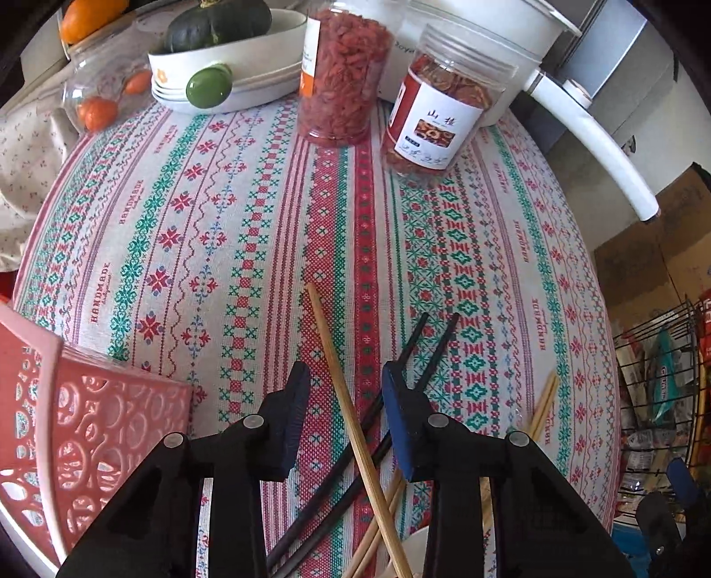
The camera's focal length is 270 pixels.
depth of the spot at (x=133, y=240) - 14.0 cm
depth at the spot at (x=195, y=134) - 17.7 cm
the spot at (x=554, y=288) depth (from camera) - 18.7 cm
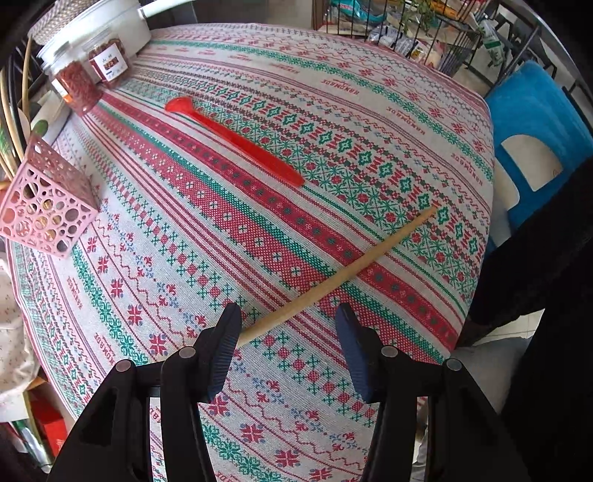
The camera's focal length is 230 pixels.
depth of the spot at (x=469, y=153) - 15.3 cm
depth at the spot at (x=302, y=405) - 11.4 cm
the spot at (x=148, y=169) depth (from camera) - 16.6 cm
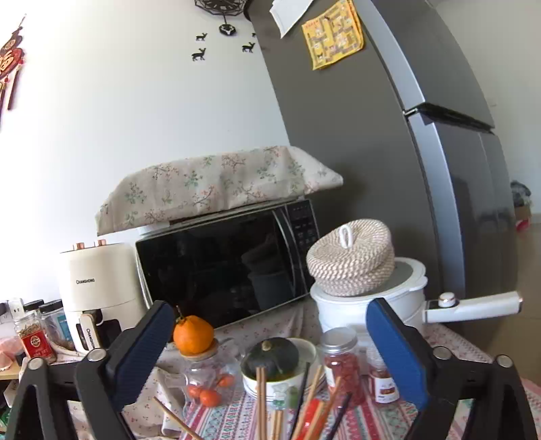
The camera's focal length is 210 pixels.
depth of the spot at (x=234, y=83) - 96.3 cm
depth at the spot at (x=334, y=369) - 33.2 cm
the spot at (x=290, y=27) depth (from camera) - 74.2 cm
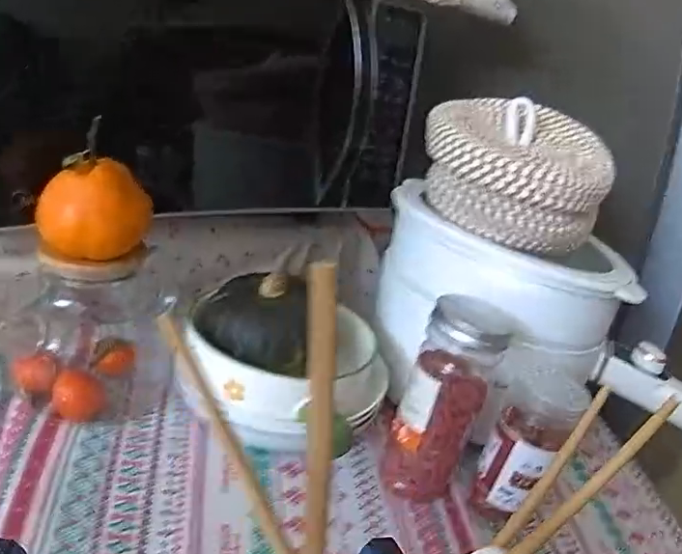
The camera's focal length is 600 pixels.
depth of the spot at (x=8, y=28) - 37.9 cm
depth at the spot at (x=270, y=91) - 56.7 cm
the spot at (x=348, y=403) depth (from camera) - 43.4 cm
